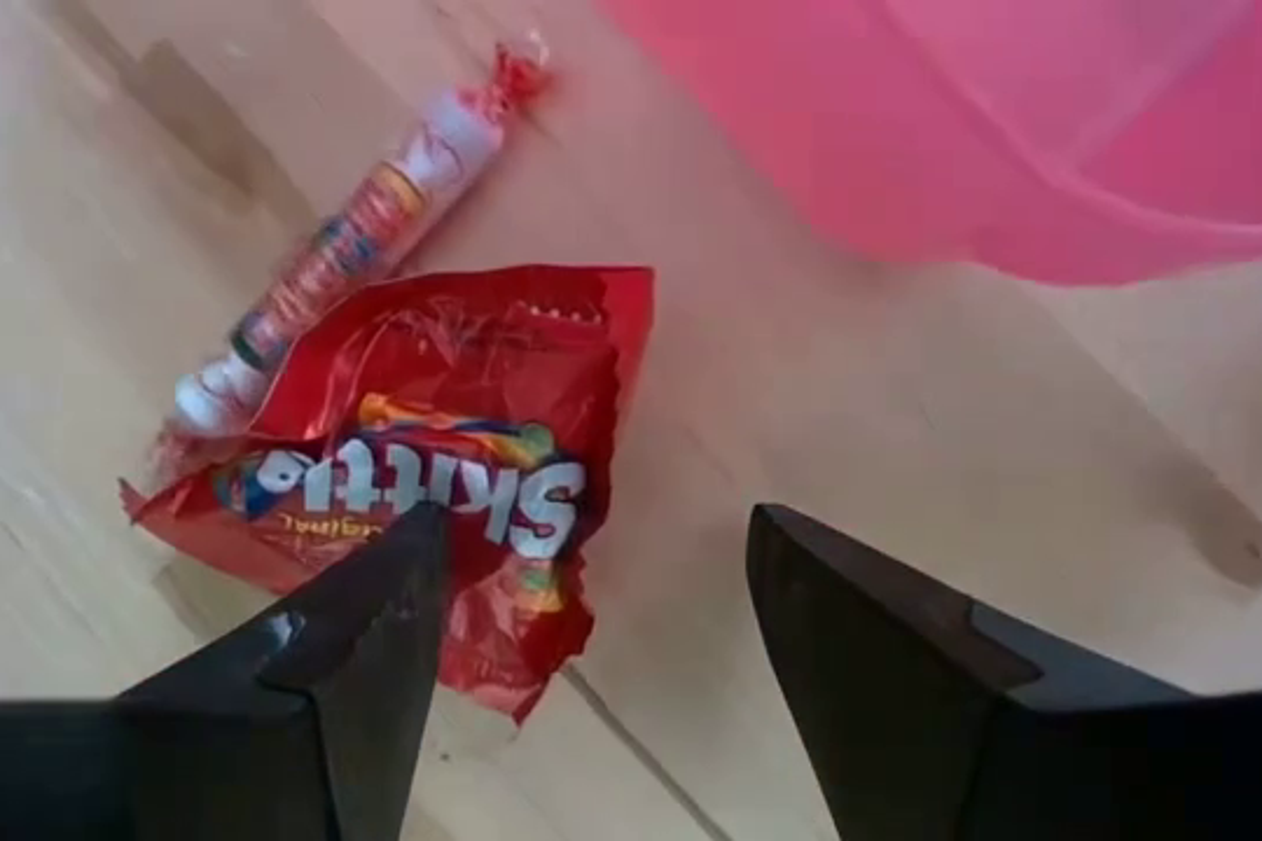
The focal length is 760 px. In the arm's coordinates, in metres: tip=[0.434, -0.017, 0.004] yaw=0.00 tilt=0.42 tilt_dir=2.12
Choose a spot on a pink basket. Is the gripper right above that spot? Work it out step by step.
Pink basket: at (1017, 117)
Going straight down, the gripper lands at: (627, 535)
Error right in the image ≈ 0.055 m
Error up in the image ≈ 0.061 m
Image right, in the arm's axes = (cos(yaw), sin(yaw)) = (cos(0.00), sin(0.00)) = (1.000, 0.000)
Image up, in the arm's axes = (-sin(yaw), cos(yaw)) = (0.000, 1.000)
Move = error right · image right + error up · image up = 0.055 · (1.000, 0.000) + 0.061 · (0.000, 1.000) = (0.055, 0.061) m
New position = tip + move = (0.434, -0.017) + (0.055, 0.061) = (0.489, 0.044) m
Length of the move = √(0.055² + 0.061²) = 0.082 m
Lined up (within 0.02 m)? 0.082 ≥ 0.02, so no
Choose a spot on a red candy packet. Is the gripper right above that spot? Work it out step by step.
Red candy packet: at (435, 477)
Going straight down, the gripper lands at: (627, 535)
Error right in the image ≈ -0.024 m
Error up in the image ≈ 0.010 m
Image right, in the arm's axes = (cos(yaw), sin(yaw)) = (cos(0.00), sin(0.00)) = (1.000, 0.000)
Image up, in the arm's axes = (-sin(yaw), cos(yaw)) = (0.000, 1.000)
Move = error right · image right + error up · image up = -0.024 · (1.000, 0.000) + 0.010 · (0.000, 1.000) = (-0.024, 0.010) m
New position = tip + move = (0.434, -0.017) + (-0.024, 0.010) = (0.410, -0.007) m
Length of the move = √((-0.024)² + 0.010²) = 0.026 m
Lined up (within 0.02 m)? 0.026 ≥ 0.02, so no
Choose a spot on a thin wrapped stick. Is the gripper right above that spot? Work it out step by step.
Thin wrapped stick: at (351, 223)
Going straight down, the gripper lands at: (627, 535)
Error right in the image ≈ -0.040 m
Error up in the image ≈ 0.047 m
Image right, in the arm's axes = (cos(yaw), sin(yaw)) = (cos(0.00), sin(0.00)) = (1.000, 0.000)
Image up, in the arm's axes = (-sin(yaw), cos(yaw)) = (0.000, 1.000)
Move = error right · image right + error up · image up = -0.040 · (1.000, 0.000) + 0.047 · (0.000, 1.000) = (-0.040, 0.047) m
New position = tip + move = (0.434, -0.017) + (-0.040, 0.047) = (0.394, 0.030) m
Length of the move = √((-0.040)² + 0.047²) = 0.062 m
Lined up (within 0.02 m)? 0.062 ≥ 0.02, so no
